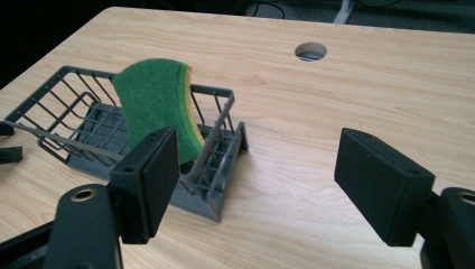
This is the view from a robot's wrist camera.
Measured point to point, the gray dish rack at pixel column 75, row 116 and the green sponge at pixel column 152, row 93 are 0.170 m apart.
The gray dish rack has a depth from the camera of 0.317 m.
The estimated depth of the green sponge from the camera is 0.217 m.
